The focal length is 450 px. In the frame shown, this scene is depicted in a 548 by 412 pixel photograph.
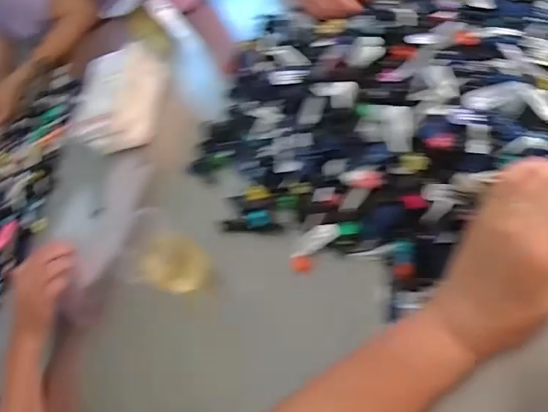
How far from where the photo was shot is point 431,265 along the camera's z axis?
1.087 ft

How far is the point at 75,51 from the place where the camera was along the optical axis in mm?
796

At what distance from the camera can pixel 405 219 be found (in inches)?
13.82

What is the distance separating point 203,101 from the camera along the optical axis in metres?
0.719

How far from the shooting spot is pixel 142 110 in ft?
1.847

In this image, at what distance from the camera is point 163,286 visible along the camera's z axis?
43.8 cm
